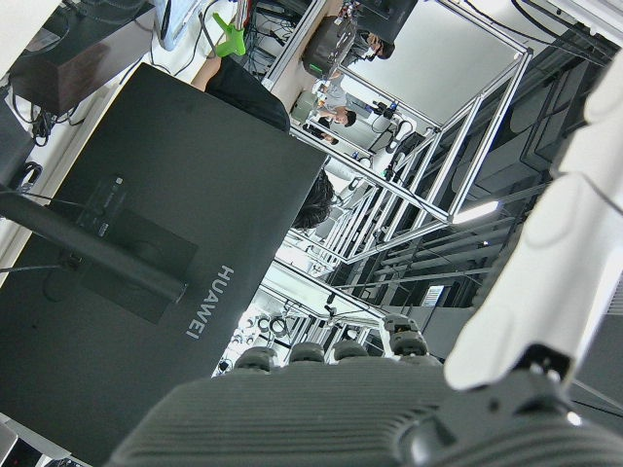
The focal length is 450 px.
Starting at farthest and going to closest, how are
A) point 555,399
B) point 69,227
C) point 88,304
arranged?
1. point 88,304
2. point 69,227
3. point 555,399

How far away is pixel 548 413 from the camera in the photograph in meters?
0.08

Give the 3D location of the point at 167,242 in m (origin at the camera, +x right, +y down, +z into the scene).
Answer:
(-0.202, 0.008, 0.628)

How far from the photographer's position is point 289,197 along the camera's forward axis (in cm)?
64.6

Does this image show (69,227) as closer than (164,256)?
Yes

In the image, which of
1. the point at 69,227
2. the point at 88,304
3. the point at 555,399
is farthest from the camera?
the point at 88,304

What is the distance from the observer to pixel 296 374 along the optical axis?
0.11 meters

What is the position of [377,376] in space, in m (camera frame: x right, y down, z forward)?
(0.015, 0.033, 0.108)

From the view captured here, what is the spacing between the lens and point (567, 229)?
8.5 centimetres

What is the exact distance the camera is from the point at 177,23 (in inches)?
34.10

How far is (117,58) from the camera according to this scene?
2.173 ft

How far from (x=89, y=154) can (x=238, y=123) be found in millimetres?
217

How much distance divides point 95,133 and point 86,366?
327mm

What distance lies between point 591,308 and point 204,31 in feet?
3.69

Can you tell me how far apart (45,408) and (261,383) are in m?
0.64

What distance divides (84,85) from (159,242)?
237 mm

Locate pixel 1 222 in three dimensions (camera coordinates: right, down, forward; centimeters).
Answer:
(-49.7, -2.3, 71.7)

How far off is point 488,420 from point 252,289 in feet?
1.83

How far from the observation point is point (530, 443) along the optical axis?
76 mm

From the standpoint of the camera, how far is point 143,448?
0.09 meters

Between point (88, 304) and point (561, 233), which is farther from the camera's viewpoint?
point (88, 304)

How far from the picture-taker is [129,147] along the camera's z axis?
649 millimetres

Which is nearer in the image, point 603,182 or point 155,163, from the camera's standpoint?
point 603,182
